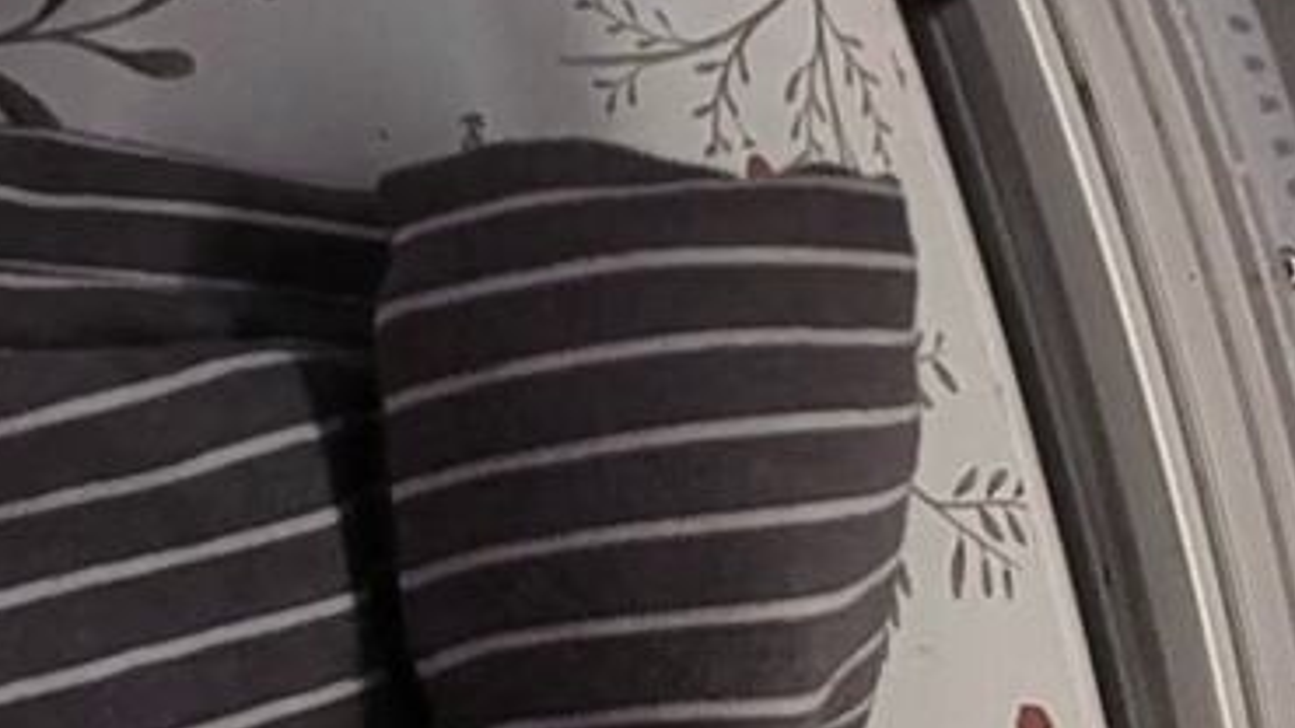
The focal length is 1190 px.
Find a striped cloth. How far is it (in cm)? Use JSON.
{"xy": [649, 365], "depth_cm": 8.2}
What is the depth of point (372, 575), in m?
0.092
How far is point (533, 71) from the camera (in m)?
0.137
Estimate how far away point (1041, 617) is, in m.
0.163
